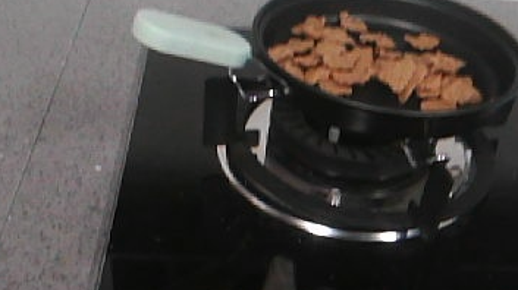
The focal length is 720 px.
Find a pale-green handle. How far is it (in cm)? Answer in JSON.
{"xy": [169, 32], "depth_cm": 35.4}
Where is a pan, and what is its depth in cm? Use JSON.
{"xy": [371, 112], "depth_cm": 37.5}
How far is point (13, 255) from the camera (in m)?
0.397
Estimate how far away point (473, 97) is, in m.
0.429
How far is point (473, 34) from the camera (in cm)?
47.5
